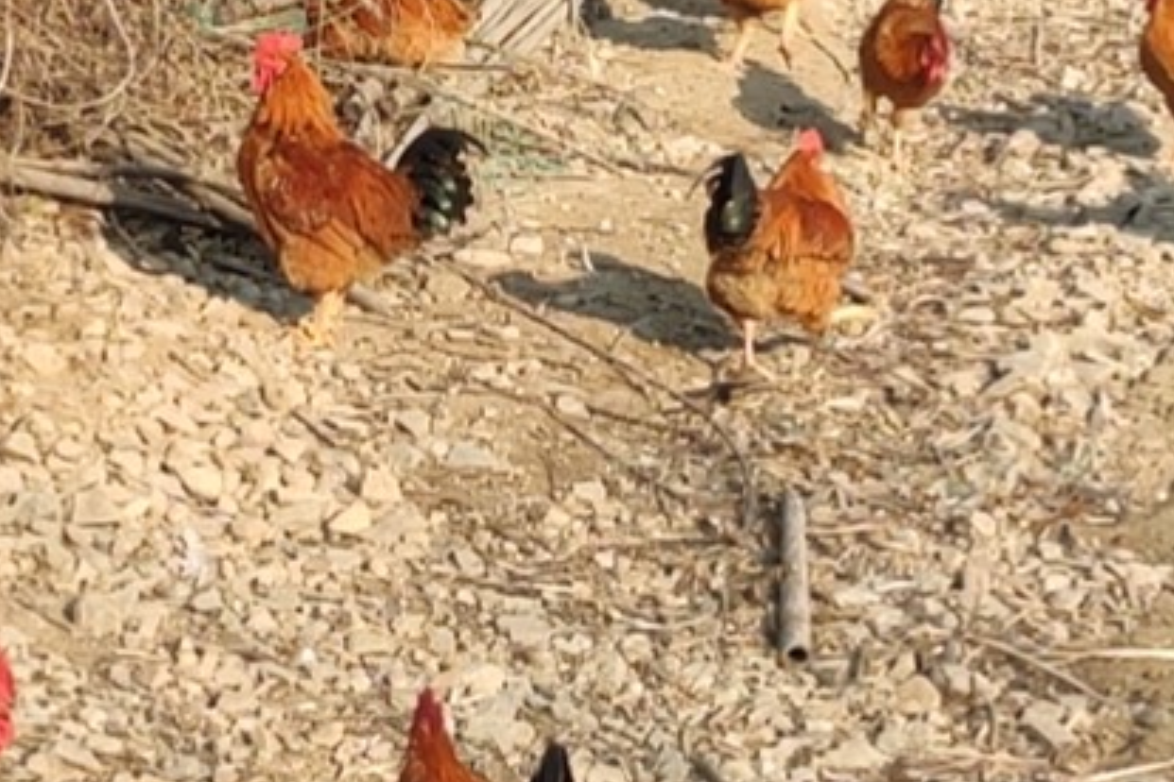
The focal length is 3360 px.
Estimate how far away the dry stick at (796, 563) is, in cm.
698.2
